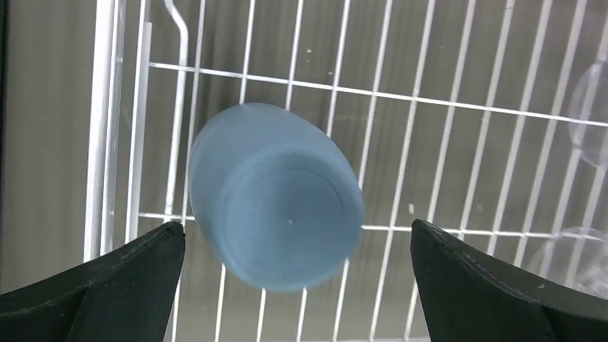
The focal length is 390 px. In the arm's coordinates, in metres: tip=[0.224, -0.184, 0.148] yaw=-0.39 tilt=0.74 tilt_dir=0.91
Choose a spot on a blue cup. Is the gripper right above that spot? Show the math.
Blue cup: at (274, 205)
Where the gripper would land: (295, 230)
Offset right in the picture ≈ -0.009 m
Offset up in the picture ≈ 0.011 m
Picture right, in the arm's axes = (cos(yaw), sin(yaw)) = (cos(-0.39), sin(-0.39)) = (0.925, -0.380)
Picture up, in the arm's axes = (-sin(yaw), cos(yaw)) = (0.380, 0.925)
Move = offset right × picture right + offset up × picture up = -0.009 × (0.925, -0.380) + 0.011 × (0.380, 0.925) = (-0.004, 0.014) m
Goal = tip + move = (0.224, -0.184) + (-0.004, 0.014) = (0.220, -0.170) m
Distance to move = √((-0.004)² + 0.014²) = 0.015 m
Lined up (within 0.02 m)? 0.015 < 0.02, so yes
